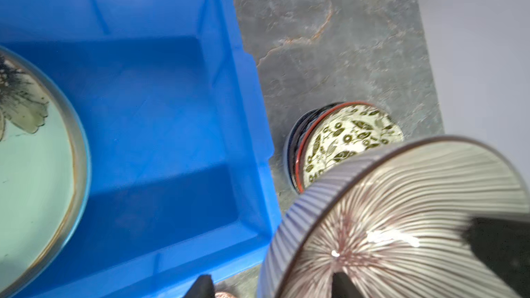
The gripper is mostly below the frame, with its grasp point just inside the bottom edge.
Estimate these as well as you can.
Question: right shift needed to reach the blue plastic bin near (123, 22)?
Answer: No.

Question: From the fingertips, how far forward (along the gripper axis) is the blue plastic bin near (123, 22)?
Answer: 19.8 centimetres.

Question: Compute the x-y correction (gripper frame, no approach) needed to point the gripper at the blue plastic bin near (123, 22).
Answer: 13.8 centimetres to the left, then 9.4 centimetres up.

